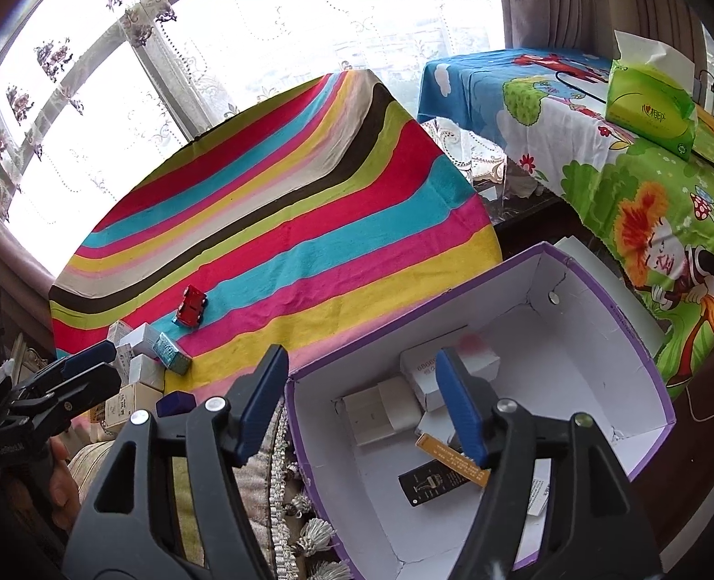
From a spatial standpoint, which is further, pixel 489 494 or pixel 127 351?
pixel 127 351

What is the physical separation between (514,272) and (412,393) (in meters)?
0.167

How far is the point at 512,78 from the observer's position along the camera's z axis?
11.77 inches

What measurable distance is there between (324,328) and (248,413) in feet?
0.668

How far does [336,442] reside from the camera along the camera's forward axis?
270 millimetres

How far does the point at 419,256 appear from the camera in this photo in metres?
0.292

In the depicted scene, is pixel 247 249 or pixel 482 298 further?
pixel 247 249

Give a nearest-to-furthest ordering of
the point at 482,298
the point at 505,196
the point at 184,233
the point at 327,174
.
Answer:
the point at 482,298 → the point at 327,174 → the point at 184,233 → the point at 505,196

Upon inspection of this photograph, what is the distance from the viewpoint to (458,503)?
22.0cm

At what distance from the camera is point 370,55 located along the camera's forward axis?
50.4cm

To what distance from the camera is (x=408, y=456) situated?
10.57 inches

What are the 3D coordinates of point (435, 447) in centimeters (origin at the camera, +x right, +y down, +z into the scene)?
(6.8, 13.9, 21.1)

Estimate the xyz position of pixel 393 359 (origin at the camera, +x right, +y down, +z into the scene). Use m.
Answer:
(0.039, 0.075, 0.296)

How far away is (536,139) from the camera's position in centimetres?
30.0

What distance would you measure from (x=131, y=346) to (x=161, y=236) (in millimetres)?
351

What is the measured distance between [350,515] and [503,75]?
0.629 metres

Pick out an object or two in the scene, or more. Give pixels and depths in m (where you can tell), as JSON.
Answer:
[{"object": "black carton", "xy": [434, 487], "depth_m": 0.213}, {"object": "cartoon cloth", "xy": [587, 174], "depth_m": 0.238}, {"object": "purple box", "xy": [404, 321], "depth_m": 0.249}, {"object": "green tissue pack", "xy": [651, 105]}, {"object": "white carton", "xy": [423, 370], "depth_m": 0.265}]

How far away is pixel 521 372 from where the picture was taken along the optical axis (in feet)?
0.910
